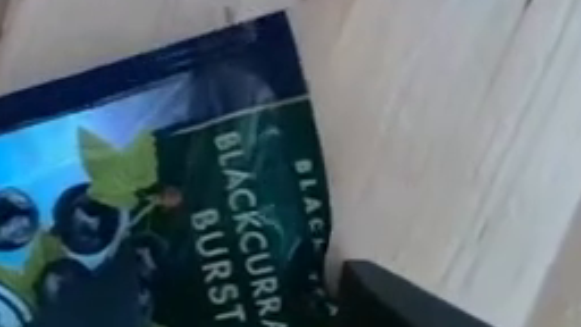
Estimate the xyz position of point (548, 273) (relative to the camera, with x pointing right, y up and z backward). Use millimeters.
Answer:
(33, -14, -102)

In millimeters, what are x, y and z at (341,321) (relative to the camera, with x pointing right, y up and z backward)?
(6, -21, -99)

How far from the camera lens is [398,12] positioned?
0.308 ft

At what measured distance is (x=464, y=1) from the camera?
0.095 m

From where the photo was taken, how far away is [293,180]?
0.302 feet

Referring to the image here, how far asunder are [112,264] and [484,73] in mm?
52

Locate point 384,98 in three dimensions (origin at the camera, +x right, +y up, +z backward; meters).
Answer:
(0.011, 0.008, -0.095)

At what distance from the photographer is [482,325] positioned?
0.087 metres

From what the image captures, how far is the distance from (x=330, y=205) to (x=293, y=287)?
0.037 feet

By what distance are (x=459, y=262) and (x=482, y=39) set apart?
28mm

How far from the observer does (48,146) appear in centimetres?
8.6

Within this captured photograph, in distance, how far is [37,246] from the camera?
8.7 cm

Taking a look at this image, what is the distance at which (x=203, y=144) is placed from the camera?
8.9 centimetres

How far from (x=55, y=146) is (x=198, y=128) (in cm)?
1.7

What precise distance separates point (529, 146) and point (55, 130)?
2.36 inches

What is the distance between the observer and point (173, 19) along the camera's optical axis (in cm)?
8.9

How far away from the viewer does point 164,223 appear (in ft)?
0.295
